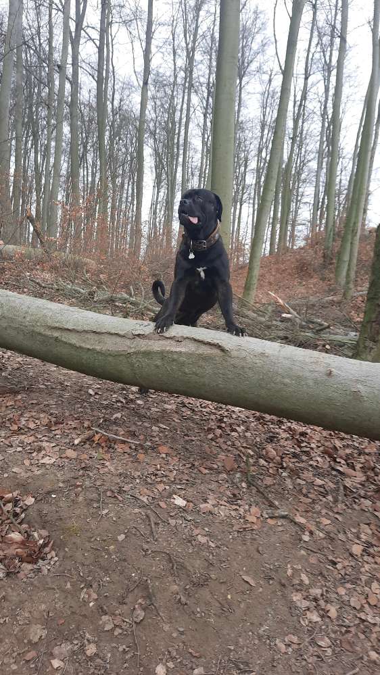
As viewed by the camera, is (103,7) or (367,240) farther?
(367,240)

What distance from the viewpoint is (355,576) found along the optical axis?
2.35m

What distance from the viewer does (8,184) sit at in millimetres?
9570

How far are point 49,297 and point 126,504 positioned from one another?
220 inches

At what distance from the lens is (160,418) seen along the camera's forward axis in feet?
12.4

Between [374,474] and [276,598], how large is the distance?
157cm

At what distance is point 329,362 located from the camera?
281 cm

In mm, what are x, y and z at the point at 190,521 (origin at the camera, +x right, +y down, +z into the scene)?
(2, 1243, 2578)

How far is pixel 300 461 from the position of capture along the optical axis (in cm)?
336

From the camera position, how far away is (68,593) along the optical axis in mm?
2070

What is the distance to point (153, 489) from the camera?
280cm

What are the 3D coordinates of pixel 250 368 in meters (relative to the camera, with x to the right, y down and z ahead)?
(0.45, 0.23, 2.84)

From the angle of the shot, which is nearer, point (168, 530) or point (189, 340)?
point (168, 530)

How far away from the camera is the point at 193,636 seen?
1972 millimetres

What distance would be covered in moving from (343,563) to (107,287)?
775 cm

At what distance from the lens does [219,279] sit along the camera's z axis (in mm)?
3410

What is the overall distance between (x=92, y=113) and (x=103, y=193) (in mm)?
14997

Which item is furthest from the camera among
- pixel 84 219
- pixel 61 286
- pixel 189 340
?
pixel 84 219

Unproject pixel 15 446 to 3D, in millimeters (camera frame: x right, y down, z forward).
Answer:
(-1385, 863, 3033)

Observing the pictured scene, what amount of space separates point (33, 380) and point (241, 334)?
238 cm

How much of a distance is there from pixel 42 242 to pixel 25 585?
27.9 ft

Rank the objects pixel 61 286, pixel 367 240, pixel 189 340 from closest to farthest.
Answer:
pixel 189 340
pixel 61 286
pixel 367 240

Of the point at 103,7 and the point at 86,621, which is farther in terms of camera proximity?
the point at 103,7
